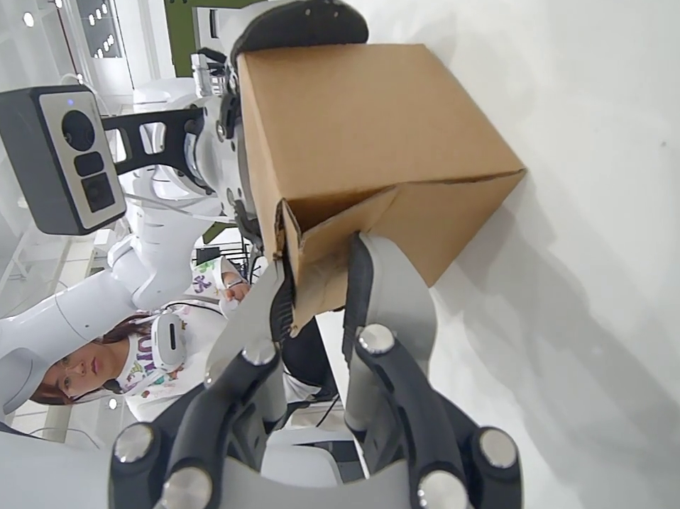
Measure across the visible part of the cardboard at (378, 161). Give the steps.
Physical span: about 9.1 cm
Edges: (339, 46), (414, 265)
Span in the image = sqrt((414 - 339)^2 + (265 - 46)^2) = 231 px
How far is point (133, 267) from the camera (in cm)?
47.5
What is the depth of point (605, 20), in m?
0.073
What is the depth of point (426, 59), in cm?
13.5
